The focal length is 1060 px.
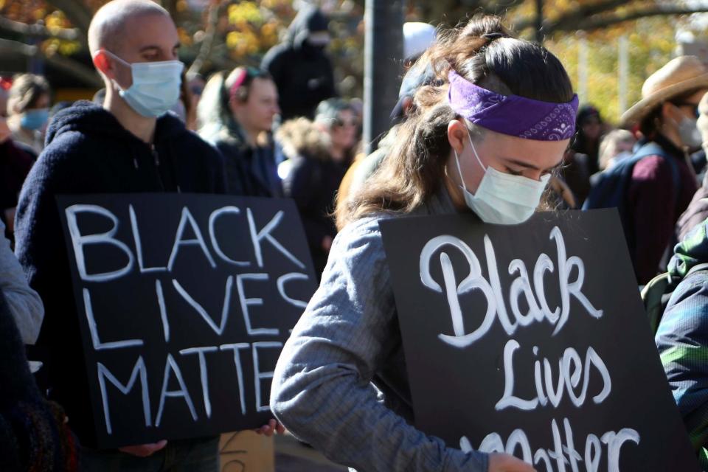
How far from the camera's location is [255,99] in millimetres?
5930

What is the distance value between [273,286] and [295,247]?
0.19 meters

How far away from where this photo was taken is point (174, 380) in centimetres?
329

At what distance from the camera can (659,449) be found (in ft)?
8.11

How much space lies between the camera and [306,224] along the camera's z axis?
6.88 metres

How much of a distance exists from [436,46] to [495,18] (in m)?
0.16

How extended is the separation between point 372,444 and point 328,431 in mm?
88

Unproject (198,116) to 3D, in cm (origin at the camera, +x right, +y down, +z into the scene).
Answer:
(-118, -91, 806)

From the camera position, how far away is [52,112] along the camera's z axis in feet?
16.1

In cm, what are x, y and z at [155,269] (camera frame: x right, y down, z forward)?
(-63, 11, 334)

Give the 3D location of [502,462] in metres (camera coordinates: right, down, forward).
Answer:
(0.29, 0.44, 2.07)

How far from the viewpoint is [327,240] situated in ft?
22.2

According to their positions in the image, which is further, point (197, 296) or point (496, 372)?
point (197, 296)

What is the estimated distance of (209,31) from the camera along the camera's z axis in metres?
15.2

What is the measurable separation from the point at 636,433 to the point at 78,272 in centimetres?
167

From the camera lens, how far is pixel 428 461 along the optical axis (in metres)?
2.03

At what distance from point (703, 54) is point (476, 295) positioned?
179 inches

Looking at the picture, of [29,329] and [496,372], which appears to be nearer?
[496,372]

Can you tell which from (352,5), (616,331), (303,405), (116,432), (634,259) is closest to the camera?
(303,405)

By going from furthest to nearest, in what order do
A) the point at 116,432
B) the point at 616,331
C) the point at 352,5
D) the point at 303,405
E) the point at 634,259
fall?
the point at 352,5
the point at 634,259
the point at 116,432
the point at 616,331
the point at 303,405

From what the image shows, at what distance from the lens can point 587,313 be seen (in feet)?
8.09

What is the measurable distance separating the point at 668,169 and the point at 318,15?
16.0ft

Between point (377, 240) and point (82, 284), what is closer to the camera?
point (377, 240)
